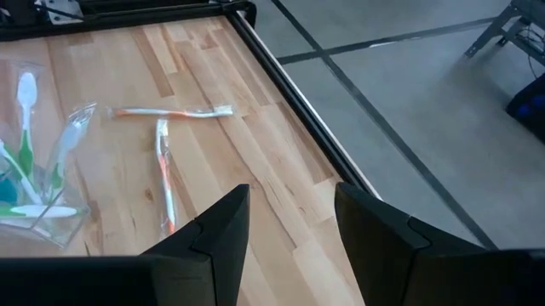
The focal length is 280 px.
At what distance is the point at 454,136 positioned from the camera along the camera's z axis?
1859 mm

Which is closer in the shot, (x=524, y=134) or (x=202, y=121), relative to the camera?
(x=202, y=121)

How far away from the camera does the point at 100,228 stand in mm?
340

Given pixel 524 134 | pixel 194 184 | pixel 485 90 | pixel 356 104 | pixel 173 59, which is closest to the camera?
pixel 194 184

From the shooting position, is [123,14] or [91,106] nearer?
[91,106]

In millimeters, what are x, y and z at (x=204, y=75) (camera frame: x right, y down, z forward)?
(-122, -141, 517)

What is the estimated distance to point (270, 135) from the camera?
0.471 m

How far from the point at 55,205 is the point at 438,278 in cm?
35.5

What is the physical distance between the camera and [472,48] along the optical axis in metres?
2.427

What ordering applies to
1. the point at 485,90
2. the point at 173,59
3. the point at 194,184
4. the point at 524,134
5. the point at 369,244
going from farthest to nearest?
1. the point at 485,90
2. the point at 524,134
3. the point at 173,59
4. the point at 194,184
5. the point at 369,244

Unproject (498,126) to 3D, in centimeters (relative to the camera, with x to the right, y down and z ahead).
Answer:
(167.4, -18.2, 201.8)

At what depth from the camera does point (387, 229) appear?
0.073m

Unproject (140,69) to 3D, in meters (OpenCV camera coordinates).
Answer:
(-0.232, -0.146, 0.494)

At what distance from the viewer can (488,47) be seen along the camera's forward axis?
2.641 metres

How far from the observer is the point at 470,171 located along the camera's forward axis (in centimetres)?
171.6

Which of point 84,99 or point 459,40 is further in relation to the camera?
point 459,40

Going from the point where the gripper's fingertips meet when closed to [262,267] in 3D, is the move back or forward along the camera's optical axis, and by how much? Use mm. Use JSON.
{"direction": "forward", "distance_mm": 245}

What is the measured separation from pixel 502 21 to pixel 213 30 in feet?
8.752

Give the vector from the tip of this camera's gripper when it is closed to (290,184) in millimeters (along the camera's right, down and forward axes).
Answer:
(21, 33, 318)

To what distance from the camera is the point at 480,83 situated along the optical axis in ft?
7.458

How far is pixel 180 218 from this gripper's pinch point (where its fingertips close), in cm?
29.6

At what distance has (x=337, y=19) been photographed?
2.369m

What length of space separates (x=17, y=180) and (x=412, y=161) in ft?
5.783

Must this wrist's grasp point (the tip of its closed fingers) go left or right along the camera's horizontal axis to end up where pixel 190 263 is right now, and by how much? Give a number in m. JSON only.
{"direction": "left", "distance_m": 0.024}

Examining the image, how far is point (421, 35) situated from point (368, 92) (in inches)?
44.80

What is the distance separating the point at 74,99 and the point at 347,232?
486mm

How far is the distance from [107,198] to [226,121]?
0.684ft
